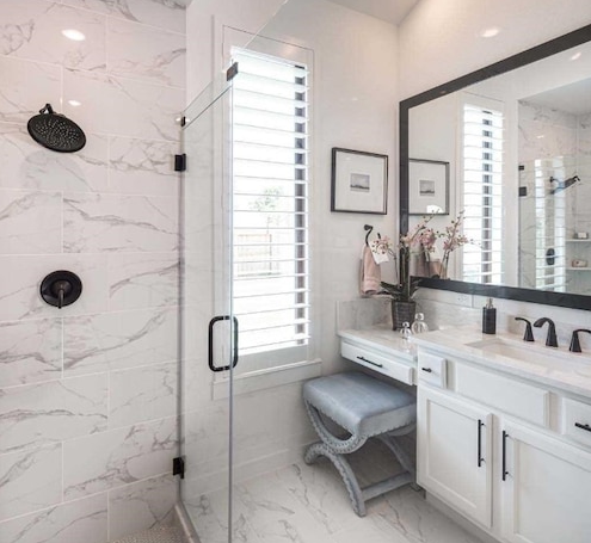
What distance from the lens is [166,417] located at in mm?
1834

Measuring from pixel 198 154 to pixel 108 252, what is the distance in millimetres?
606

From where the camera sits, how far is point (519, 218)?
4.56 feet

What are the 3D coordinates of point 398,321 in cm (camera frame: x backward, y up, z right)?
(-141, -19, 38)

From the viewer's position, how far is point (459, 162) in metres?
1.43

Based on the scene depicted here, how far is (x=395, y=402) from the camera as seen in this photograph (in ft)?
4.60

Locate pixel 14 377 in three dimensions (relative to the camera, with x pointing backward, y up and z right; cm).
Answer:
(-150, -44, -118)

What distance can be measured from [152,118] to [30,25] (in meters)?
0.56

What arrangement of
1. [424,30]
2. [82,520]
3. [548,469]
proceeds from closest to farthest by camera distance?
1. [548,469]
2. [424,30]
3. [82,520]

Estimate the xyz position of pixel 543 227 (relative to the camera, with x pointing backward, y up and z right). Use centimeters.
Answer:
(-133, 15, 85)

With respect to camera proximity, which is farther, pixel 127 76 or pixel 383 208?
pixel 127 76

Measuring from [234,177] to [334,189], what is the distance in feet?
1.32

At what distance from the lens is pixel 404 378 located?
1.39 m

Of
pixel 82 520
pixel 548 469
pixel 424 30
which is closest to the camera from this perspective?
pixel 548 469

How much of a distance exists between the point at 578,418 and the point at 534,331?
17.1 inches

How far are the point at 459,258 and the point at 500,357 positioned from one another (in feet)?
1.26

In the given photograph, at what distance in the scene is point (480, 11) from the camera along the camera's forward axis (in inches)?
46.9

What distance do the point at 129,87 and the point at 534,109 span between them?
1.62 metres

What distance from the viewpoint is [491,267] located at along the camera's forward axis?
4.69 ft

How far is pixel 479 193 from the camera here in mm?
1387

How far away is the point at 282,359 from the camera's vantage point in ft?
5.14

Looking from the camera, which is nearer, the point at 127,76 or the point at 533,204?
the point at 533,204

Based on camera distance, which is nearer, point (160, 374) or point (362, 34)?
point (362, 34)
